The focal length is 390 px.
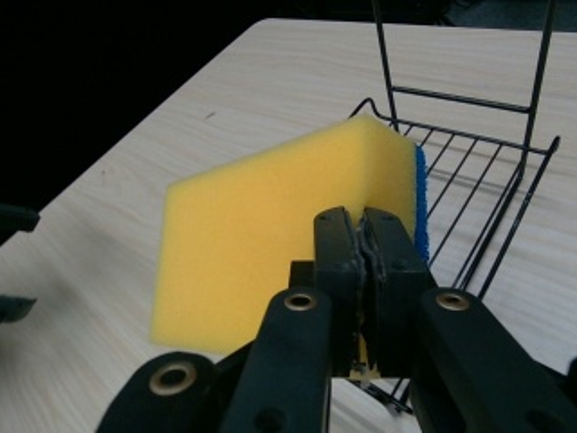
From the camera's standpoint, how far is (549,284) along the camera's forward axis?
0.231m

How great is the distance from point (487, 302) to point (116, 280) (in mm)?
316

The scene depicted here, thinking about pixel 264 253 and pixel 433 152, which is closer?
pixel 264 253

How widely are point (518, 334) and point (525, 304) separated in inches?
0.81

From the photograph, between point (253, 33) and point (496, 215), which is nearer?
point (496, 215)

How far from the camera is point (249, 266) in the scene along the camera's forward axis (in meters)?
0.146

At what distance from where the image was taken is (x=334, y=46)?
498mm

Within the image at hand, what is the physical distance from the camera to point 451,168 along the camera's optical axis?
0.312 meters

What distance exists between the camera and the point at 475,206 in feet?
0.928

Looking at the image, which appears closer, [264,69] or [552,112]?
[552,112]

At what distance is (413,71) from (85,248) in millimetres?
393

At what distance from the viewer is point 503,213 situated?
0.887 ft

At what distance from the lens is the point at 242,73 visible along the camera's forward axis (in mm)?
539

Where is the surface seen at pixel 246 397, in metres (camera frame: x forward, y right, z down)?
(0.051, -0.005, 0.023)

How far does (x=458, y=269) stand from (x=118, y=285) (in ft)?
0.967

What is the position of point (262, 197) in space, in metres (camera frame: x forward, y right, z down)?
(0.148, -0.009, -0.007)

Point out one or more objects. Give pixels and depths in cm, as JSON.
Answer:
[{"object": "rack", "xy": [478, 170], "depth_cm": 30.2}, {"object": "sponge", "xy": [271, 235], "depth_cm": 13.9}]

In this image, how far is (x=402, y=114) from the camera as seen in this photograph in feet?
1.224
